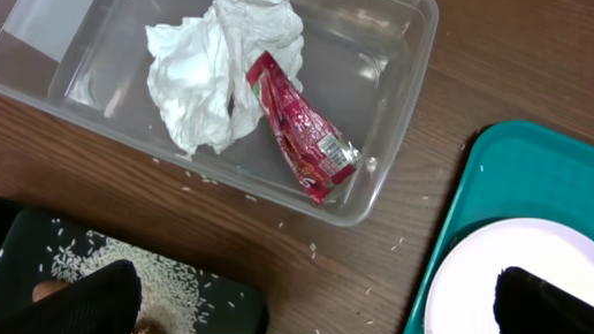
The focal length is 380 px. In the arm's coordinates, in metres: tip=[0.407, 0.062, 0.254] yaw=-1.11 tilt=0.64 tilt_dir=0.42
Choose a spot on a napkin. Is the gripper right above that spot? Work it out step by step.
Napkin: pixel (207, 73)
Spot straight below the gripper: (310, 237)
Offset right in the picture ≈ -0.097 m
Offset up in the picture ≈ 0.150 m
Picture right, in the arm's axes = (cos(yaw), sin(yaw)) = (cos(-1.11), sin(-1.11)) = (0.445, -0.896)
Picture up, in the arm's axes = (-sin(yaw), cos(yaw)) = (0.896, 0.445)
Move = offset right × picture right + offset up × picture up = -0.097 × (0.445, -0.896) + 0.150 × (0.896, 0.445) = (0.091, 0.154) m
New position = tip + move = (0.407, 0.062) + (0.091, 0.154) = (0.498, 0.216) m
Distance to move = √(0.091² + 0.154²) = 0.179 m
Lined up (within 0.02 m)? 0.179 ≥ 0.02, so no
